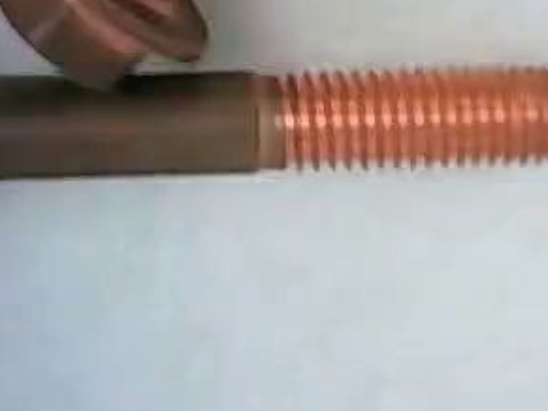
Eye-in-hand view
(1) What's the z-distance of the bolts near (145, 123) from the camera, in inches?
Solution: Approximately 7.1 in.
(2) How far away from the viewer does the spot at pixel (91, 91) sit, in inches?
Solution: Approximately 7.1 in.
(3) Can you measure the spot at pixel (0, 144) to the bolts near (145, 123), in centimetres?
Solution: Approximately 3.1 cm.
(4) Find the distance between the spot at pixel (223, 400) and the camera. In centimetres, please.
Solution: Approximately 20.2 cm.
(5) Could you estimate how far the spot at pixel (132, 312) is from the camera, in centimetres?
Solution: Approximately 20.5 cm.
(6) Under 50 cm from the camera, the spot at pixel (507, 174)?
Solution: Yes.
